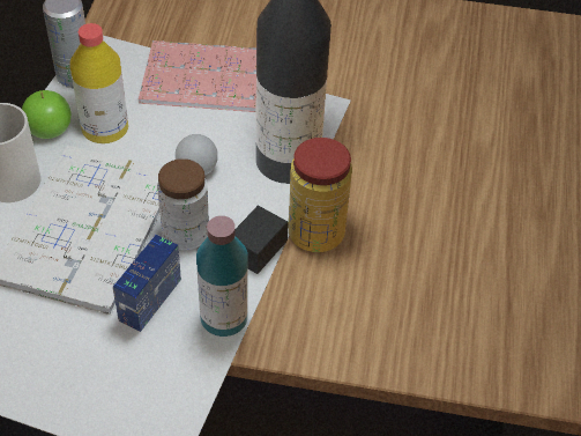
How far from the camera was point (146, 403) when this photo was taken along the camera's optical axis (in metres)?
1.123

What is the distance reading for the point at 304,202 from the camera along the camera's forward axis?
1.197 m

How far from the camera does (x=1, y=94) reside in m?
2.328

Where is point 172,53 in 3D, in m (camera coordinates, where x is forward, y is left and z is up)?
(1.486, 0.174, 0.242)

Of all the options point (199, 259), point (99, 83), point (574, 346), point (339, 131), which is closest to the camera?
point (199, 259)

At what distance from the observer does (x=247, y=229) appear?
48.65 inches

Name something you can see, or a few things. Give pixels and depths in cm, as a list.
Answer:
- book [82,230]: 126.0 cm
- jar [183,202]: 118.9 cm
- can [64,31]: 136.1 cm
- block [261,236]: 123.0 cm

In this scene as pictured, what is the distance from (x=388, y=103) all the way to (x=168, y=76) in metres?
0.320

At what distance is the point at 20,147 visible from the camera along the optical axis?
1.246 metres

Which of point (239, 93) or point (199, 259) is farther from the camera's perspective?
point (239, 93)

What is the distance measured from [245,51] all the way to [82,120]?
0.278 metres

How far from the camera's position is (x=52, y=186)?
1.305 metres

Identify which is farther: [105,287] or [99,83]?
[99,83]

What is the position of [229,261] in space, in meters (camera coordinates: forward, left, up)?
(1.087, 0.066, -0.047)

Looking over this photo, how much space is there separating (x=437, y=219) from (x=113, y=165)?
16.96 inches

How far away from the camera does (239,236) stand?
122.8 centimetres

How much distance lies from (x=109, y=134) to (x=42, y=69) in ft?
3.611

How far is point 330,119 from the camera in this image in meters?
1.421
